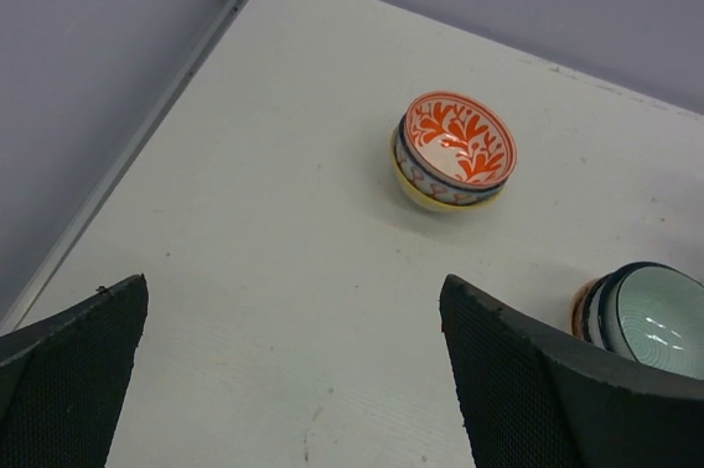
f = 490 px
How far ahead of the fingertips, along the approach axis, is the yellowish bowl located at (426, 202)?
Estimated 247 mm.

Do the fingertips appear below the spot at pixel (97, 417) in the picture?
No.

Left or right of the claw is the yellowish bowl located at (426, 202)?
It's right for the yellowish bowl located at (426, 202).

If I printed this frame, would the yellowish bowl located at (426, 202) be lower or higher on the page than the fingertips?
The yellowish bowl located at (426, 202) is higher in the frame.

